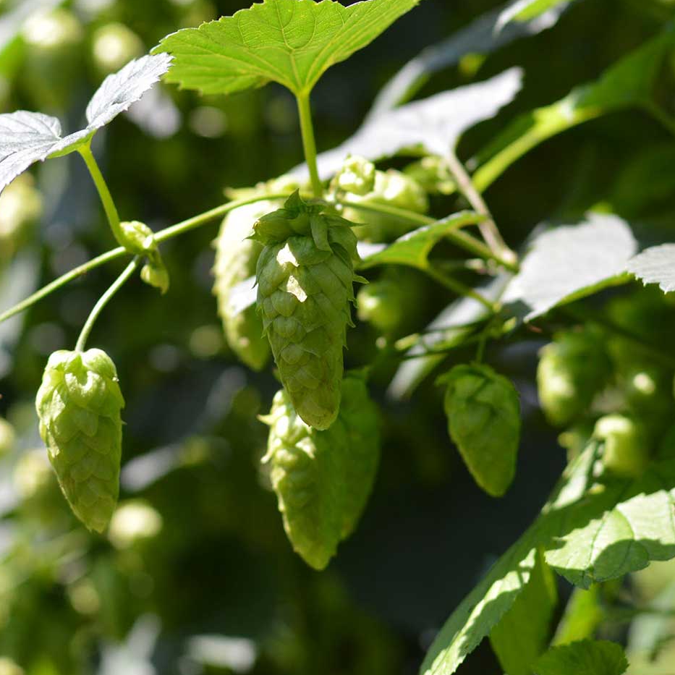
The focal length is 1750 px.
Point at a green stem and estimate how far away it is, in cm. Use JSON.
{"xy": [113, 254], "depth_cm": 32.2}
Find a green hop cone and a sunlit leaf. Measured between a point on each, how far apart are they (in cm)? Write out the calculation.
Green hop cone: pixel (305, 300), depth ≈ 28.6 cm
Sunlit leaf: pixel (279, 43), depth ≈ 31.3 cm
Gap in the image plane ≈ 4.6 cm
Depth gap = 31.3 - 28.6 = 2.7 cm
Total distance = √(gap in the image plane² + depth gap²) = √(4.6² + 2.7²) = 5.3 cm
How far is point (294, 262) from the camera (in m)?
0.288
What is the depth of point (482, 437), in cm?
32.9
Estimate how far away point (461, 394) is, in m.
0.332
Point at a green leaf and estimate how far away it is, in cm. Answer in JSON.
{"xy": [613, 524], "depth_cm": 32.9}
